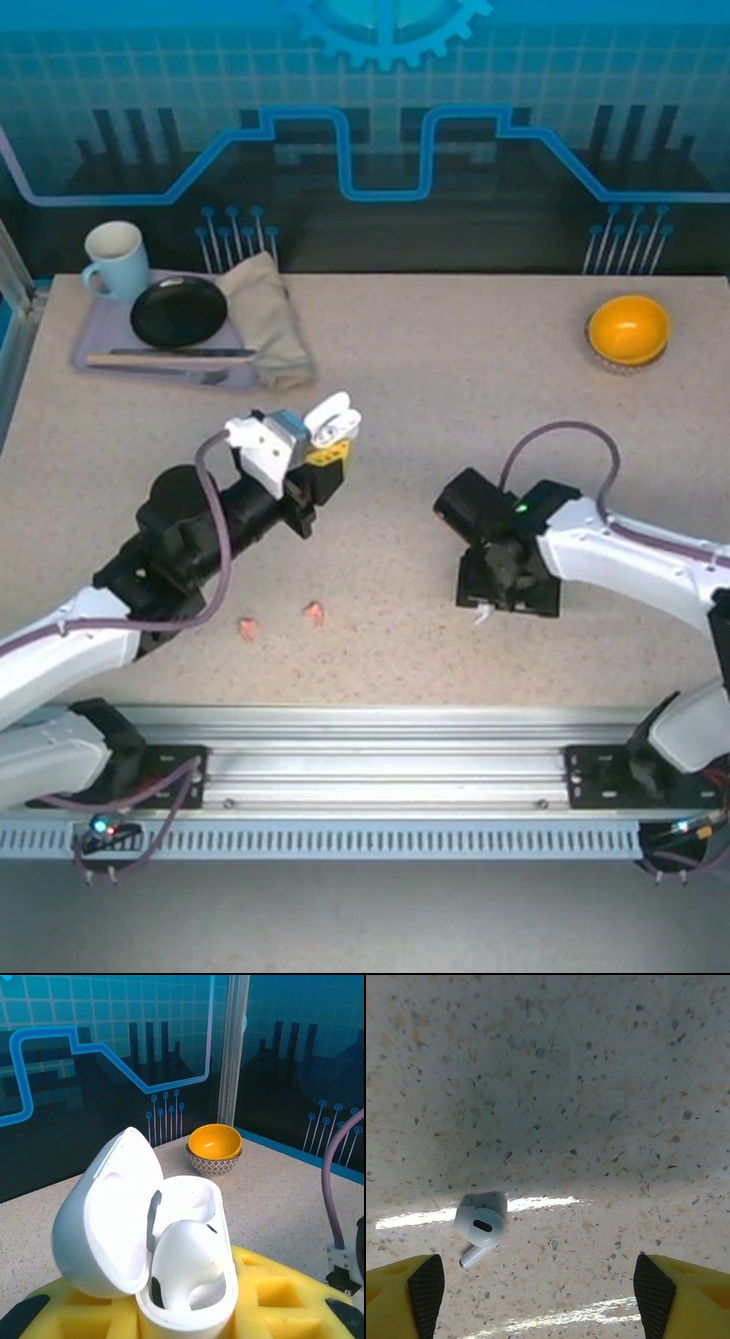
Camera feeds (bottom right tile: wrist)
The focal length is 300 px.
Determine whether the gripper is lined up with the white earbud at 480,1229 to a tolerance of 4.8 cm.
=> yes
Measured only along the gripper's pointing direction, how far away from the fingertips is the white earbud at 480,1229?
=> approximately 2.1 cm
